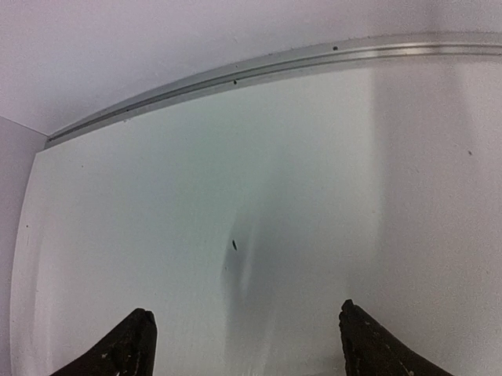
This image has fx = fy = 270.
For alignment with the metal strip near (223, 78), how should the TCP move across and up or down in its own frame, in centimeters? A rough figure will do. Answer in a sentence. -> The alignment correction needed for the metal strip near (223, 78) in the end effector's frame is 2 centimeters left and 8 centimeters up.
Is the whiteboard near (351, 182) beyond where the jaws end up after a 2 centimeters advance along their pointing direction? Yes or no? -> Yes.
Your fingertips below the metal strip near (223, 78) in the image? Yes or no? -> Yes.
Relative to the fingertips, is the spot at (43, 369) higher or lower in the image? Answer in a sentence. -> The spot at (43, 369) is lower in the image.
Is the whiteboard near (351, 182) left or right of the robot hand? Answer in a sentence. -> The whiteboard near (351, 182) lies to the gripper's right.
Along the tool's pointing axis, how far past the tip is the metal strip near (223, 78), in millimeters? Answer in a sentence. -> Along the tool axis, the metal strip near (223, 78) sits beyond the tool tip by 149 millimeters.
